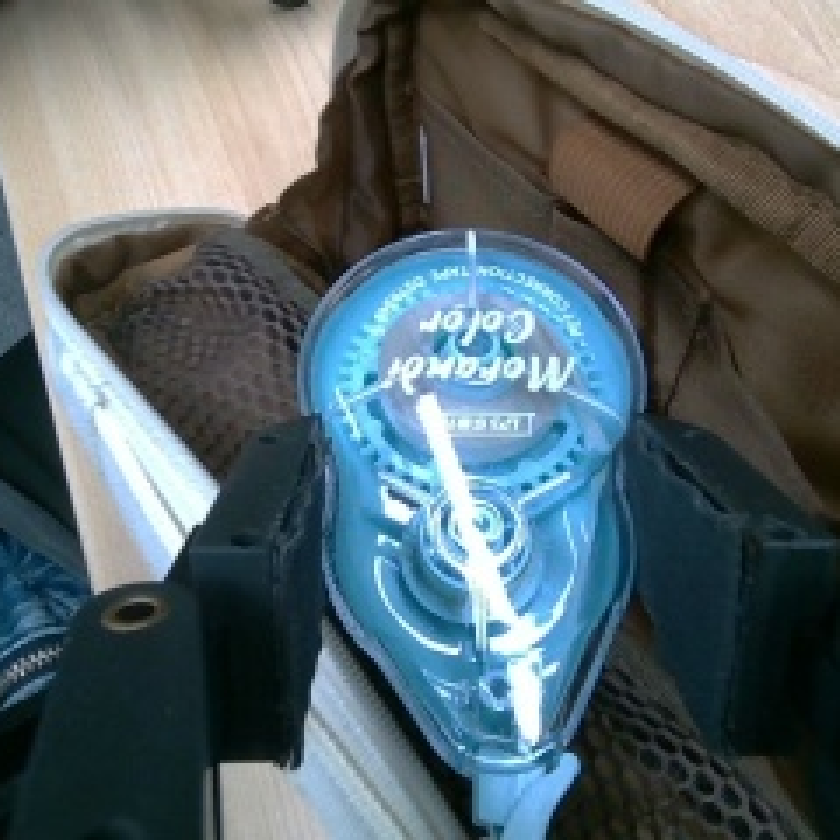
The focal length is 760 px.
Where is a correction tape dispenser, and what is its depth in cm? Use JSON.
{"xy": [470, 376], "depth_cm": 10.4}
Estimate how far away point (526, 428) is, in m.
0.100
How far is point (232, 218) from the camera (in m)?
0.194
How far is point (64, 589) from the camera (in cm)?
25.4
